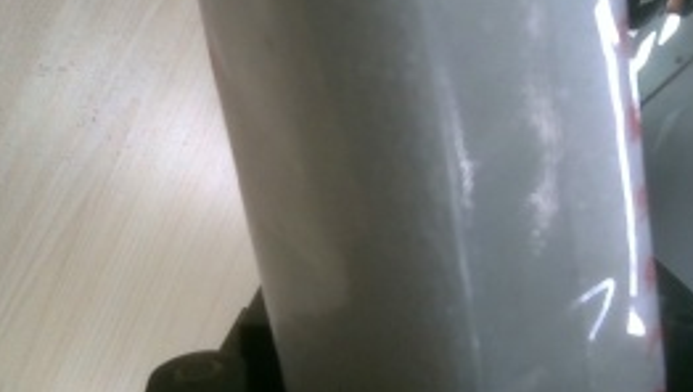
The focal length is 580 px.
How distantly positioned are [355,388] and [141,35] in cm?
25.8

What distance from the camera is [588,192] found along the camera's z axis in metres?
0.063

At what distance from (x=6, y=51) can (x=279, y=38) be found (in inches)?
7.67

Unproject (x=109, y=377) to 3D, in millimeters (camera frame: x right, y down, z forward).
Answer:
(-153, 119, 383)

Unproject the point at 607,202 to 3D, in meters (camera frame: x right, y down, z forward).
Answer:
(0.030, 0.001, 0.063)

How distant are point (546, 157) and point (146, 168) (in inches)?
11.89

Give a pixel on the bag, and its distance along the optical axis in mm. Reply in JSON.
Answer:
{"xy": [464, 205], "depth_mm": 60}

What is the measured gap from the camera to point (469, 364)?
0.062 metres

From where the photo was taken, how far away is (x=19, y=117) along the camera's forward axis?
233 mm

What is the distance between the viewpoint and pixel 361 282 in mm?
63

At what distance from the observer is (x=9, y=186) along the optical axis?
24.0 cm

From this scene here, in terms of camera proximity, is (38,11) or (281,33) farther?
(38,11)

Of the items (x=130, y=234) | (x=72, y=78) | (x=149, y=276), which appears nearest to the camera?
(x=72, y=78)

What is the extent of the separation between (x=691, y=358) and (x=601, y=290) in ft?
0.064

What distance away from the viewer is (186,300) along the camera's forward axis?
1.511 feet

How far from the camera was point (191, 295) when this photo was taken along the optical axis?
18.33 inches

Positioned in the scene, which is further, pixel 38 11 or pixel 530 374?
pixel 38 11

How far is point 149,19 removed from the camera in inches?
11.30
